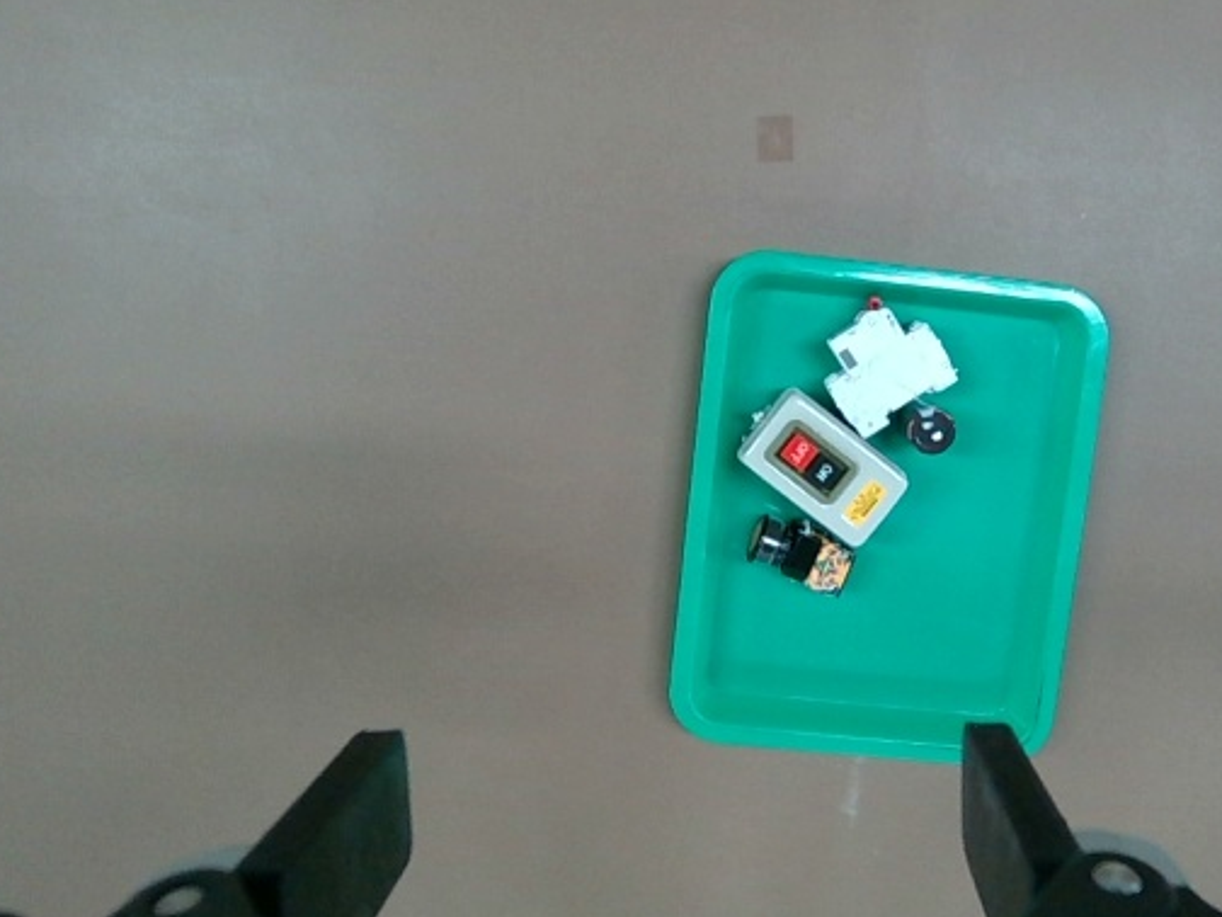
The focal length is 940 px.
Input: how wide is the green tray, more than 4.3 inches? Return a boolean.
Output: true
